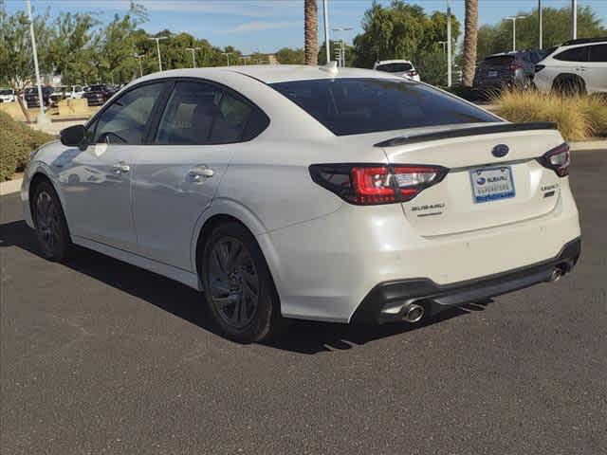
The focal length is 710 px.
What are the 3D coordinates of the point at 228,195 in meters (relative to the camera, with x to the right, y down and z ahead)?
(-0.43, -0.18, 4.02)

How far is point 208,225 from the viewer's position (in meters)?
4.27

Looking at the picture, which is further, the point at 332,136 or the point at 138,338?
the point at 138,338

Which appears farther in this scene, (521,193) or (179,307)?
(179,307)

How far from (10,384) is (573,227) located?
10.8 feet

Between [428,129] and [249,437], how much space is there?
1845mm

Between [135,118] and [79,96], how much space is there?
58865mm

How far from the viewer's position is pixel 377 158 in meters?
3.39

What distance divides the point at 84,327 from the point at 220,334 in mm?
992

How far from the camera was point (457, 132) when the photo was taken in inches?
143

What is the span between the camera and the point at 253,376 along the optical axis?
3777 millimetres

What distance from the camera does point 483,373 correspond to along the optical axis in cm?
367

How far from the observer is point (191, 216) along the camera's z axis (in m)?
4.35

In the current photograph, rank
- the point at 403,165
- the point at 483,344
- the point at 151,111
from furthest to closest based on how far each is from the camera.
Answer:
the point at 151,111, the point at 483,344, the point at 403,165

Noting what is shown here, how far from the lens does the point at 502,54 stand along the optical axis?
80.5 ft

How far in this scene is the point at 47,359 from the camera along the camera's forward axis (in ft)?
13.9

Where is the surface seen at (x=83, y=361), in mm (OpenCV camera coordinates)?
(-1280, 782, 4145)

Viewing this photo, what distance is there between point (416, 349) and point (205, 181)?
1571mm

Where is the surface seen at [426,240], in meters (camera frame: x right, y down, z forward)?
(0.60, 0.06, 3.49)

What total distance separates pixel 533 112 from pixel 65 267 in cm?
1047

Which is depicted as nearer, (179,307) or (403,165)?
(403,165)

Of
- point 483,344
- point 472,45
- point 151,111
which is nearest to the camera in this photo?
point 483,344

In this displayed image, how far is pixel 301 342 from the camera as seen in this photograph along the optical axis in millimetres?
4230
